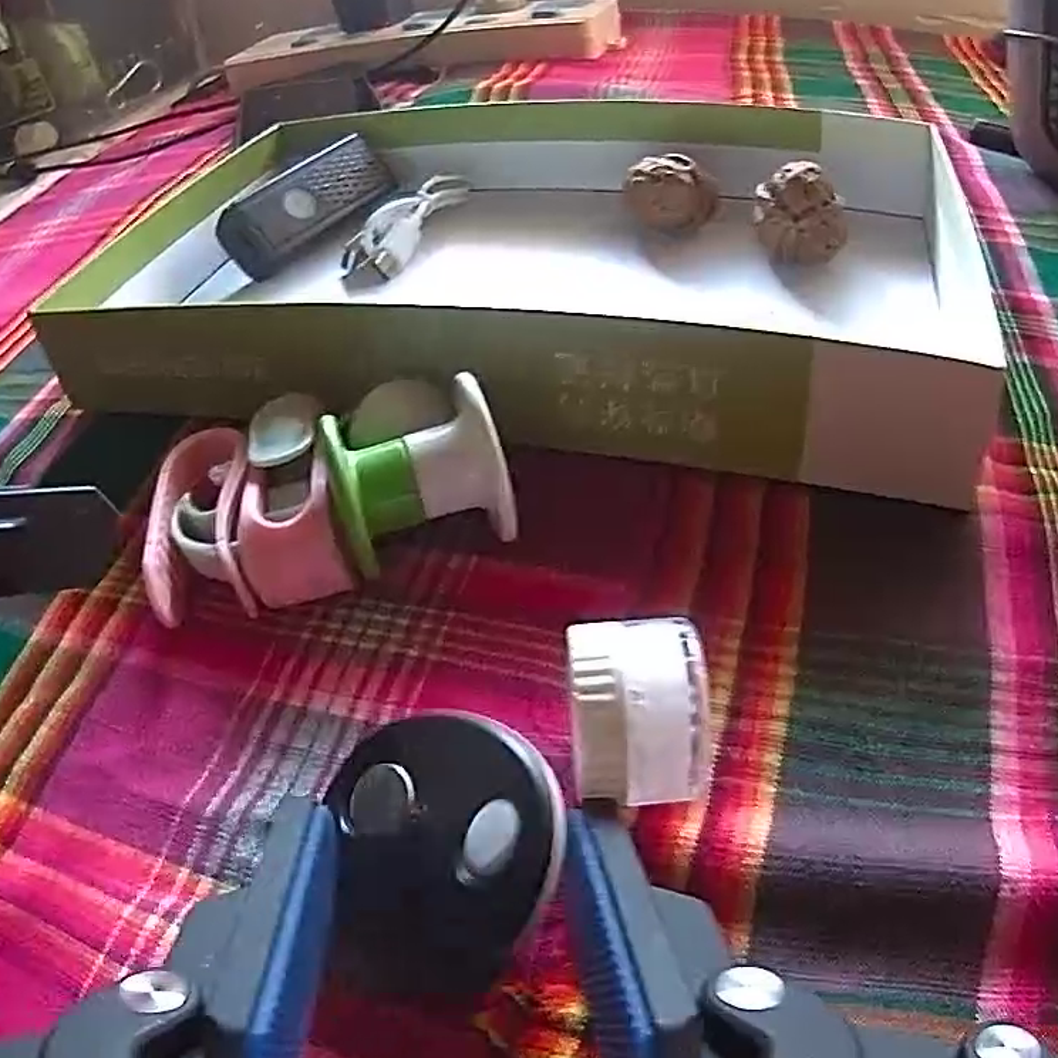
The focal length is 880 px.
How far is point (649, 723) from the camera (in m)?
0.112
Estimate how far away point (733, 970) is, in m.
0.078
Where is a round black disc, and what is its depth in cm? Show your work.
Pixel: (448, 808)
Edge pixels: (445, 714), (445, 996)
Size in the image = 996 - 714 = 282 px
True size ~ 3.8 cm
Distance from the camera = focal length * true size / size in the image = 880 * 3.8 / 282 = 11.9 cm
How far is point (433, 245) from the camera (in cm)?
27.0
